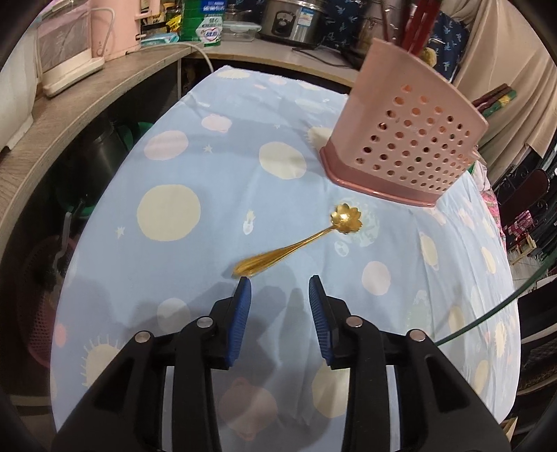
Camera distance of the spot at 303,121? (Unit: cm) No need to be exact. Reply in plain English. The spot at 303,121 is at a depth of 26 cm.
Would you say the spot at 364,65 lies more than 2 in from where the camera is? Yep.
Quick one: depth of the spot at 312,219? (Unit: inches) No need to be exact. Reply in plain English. The spot at 312,219 has a depth from the camera of 7 in.
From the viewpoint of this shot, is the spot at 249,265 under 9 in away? Yep.
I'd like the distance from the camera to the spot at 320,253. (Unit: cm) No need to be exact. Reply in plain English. The spot at 320,253 appears at a camera distance of 16 cm.
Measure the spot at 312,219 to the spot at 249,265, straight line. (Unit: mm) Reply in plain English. distance from the spot at 312,219 to the spot at 249,265 is roughly 66 mm
